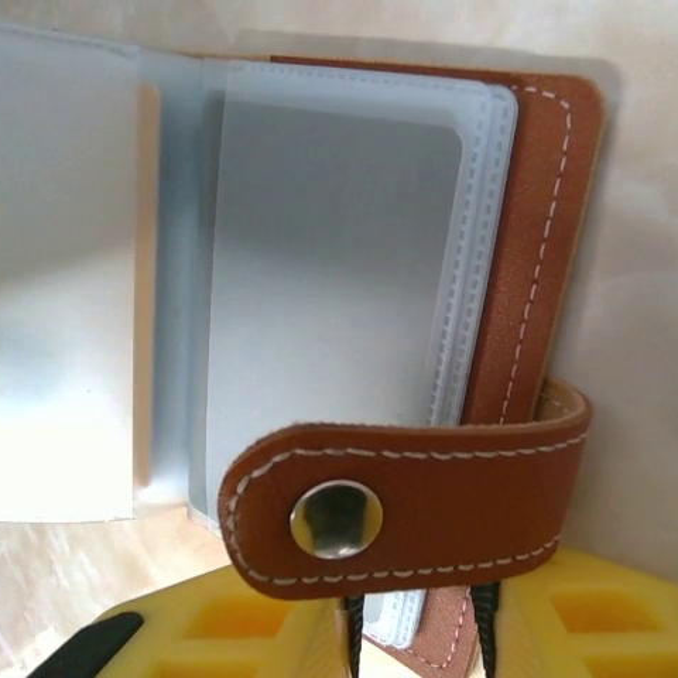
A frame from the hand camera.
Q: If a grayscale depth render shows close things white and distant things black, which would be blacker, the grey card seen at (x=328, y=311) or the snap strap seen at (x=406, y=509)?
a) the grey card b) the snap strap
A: a)
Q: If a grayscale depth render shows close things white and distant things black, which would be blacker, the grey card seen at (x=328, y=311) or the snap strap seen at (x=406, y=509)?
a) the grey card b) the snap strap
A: a)
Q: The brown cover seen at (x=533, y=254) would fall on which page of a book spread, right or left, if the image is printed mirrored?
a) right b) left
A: b)
